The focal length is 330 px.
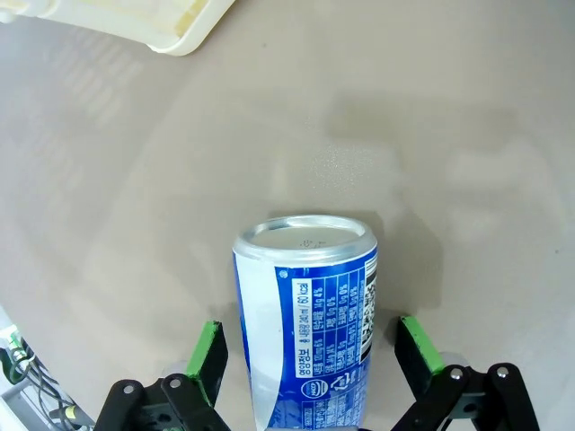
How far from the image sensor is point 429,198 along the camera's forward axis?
125mm

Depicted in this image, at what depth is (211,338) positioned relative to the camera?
0.12 metres

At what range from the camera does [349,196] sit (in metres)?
0.14

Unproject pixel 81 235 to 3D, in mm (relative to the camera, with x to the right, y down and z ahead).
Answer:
(-139, 6, 200)

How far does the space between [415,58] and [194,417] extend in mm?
143

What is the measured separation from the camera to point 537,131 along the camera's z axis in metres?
0.10

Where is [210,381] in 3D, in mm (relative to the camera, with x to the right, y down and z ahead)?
(-25, 56, 107)

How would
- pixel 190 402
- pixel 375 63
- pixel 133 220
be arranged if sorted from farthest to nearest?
1. pixel 133 220
2. pixel 375 63
3. pixel 190 402

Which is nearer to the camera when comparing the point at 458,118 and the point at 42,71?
the point at 458,118

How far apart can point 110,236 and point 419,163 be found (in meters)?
0.18

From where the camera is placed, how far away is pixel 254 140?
0.14m

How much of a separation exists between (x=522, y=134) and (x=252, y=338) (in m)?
0.13

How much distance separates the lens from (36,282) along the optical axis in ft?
0.81

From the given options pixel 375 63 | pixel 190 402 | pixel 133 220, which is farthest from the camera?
pixel 133 220

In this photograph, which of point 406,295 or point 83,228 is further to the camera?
point 83,228

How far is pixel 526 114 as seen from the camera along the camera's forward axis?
97mm

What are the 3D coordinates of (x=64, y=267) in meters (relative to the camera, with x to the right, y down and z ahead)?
(-0.171, 0.032, 0.219)

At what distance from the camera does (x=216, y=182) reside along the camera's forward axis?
155 mm

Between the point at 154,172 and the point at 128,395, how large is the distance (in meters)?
0.12

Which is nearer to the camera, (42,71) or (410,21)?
(410,21)

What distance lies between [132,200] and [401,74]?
153 mm

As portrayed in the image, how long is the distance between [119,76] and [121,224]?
8.8cm

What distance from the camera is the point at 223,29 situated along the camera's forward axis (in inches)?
5.03
